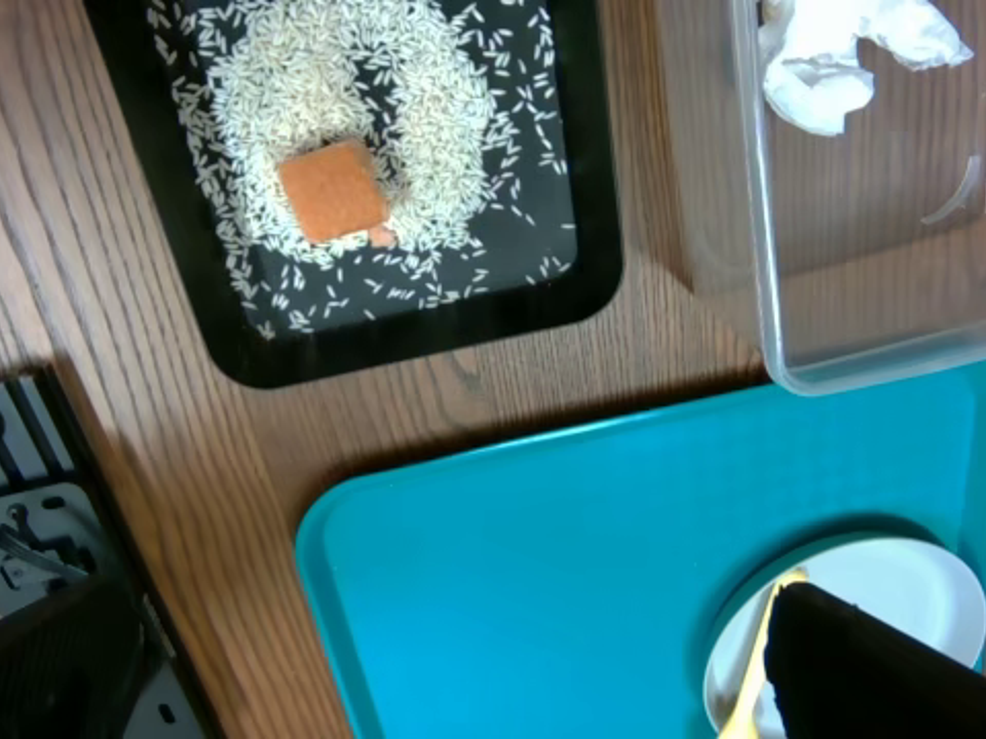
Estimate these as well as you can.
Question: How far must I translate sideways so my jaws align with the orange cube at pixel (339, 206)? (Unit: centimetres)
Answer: Left 4.8 centimetres

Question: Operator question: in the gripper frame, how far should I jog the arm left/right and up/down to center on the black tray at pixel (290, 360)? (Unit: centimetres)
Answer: Left 7.9 centimetres, down 6.6 centimetres

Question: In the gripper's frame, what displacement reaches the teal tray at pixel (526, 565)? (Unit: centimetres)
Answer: Right 4.3 centimetres, down 20.4 centimetres, forward 23.2 centimetres

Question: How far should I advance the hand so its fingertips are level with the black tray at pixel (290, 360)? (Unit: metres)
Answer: 0.223 metres

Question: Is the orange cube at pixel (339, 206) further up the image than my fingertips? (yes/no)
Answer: Yes

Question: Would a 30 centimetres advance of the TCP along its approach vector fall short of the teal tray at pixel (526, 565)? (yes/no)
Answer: No

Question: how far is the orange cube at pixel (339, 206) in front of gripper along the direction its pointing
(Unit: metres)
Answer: 0.215 metres

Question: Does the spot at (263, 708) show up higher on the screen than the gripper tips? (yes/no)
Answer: No

